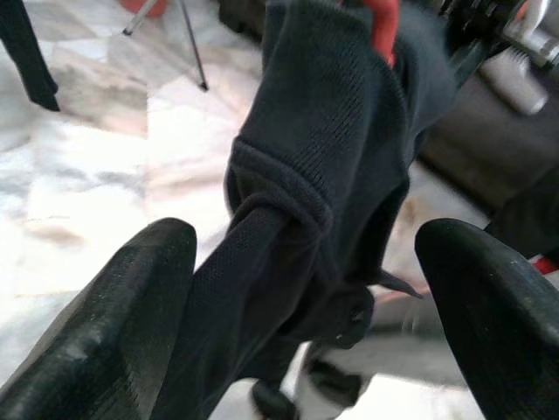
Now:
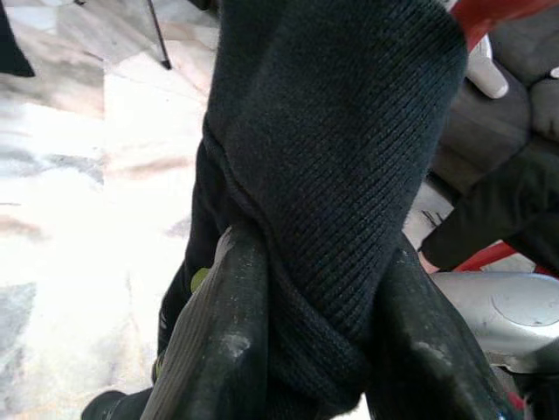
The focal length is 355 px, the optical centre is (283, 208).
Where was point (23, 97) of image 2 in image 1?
[77, 120]
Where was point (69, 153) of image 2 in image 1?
[116, 171]
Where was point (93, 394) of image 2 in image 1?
hidden
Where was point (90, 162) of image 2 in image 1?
[134, 179]
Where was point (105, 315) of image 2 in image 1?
hidden
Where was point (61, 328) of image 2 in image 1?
hidden
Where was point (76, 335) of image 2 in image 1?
hidden
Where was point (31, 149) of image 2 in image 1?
[84, 167]
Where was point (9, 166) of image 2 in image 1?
[64, 183]
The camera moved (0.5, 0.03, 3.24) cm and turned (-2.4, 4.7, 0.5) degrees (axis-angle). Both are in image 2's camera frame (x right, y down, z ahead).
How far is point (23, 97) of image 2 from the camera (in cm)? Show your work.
Match in image 1: (77, 120)
Lens distortion: small
Without the rotation = (77, 120) rotated by (2.4, -4.7, -0.5) degrees = (32, 101)
Shift in x = 32 - 23 = 9 px, too small to triangulate
Estimated depth ≈ 98.2 cm
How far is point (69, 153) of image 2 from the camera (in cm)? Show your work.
Match in image 1: (116, 171)
Lens distortion: small
Without the rotation = (116, 171) rotated by (2.4, -4.7, -0.5) degrees = (77, 156)
Shift in x = 77 - 69 = 8 px, too small to triangulate
Estimated depth ≈ 94.4 cm
